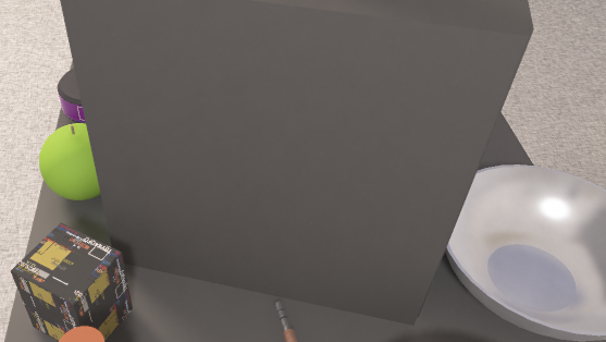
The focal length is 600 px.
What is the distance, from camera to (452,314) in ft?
1.737

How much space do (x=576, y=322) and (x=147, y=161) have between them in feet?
1.241

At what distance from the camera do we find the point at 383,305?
19.91 inches

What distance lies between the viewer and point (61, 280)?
421 millimetres

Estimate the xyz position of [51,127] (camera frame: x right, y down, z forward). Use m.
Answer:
(-0.811, -0.140, 1.861)

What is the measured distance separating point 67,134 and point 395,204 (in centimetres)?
31.7

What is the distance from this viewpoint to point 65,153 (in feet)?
1.765

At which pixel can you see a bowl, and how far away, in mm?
(560, 255), 585 mm

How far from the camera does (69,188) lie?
54.6 cm

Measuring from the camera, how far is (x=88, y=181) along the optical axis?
547 mm

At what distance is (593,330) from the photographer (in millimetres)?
509

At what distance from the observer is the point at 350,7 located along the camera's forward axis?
34.2cm

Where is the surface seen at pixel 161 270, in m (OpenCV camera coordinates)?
(-0.128, 0.090, 0.530)
